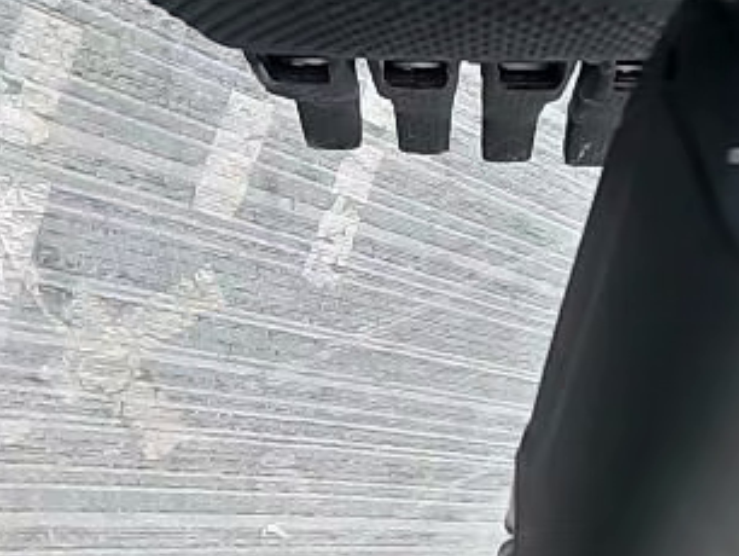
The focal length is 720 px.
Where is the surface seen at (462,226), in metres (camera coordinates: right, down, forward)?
(0.106, -0.059, 0.801)

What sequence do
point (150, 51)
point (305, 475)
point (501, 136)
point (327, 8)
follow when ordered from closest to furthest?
point (327, 8)
point (501, 136)
point (150, 51)
point (305, 475)

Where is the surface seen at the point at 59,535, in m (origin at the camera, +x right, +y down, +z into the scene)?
(-0.259, 0.218, 0.663)

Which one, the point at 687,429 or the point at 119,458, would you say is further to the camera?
the point at 119,458

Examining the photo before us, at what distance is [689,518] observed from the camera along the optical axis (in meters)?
0.050

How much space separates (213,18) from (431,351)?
0.740m

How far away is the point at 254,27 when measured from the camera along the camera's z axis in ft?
0.280

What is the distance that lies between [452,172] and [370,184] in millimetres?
101

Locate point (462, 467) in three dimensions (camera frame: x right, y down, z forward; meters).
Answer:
(0.114, 0.229, 0.864)

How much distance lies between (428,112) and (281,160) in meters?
0.555

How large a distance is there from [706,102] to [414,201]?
727 millimetres

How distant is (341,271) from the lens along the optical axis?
0.744 meters

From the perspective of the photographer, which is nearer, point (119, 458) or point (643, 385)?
point (643, 385)

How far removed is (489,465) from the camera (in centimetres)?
88.3

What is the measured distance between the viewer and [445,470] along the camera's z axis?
2.793ft

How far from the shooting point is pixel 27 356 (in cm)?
62.8

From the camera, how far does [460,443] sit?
0.855 m

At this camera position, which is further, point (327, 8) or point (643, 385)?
point (327, 8)

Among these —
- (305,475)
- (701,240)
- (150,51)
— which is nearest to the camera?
(701,240)

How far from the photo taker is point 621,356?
5.3 cm

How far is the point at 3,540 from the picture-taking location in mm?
643

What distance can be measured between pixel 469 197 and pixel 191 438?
0.378 meters

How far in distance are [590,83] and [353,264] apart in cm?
64.7
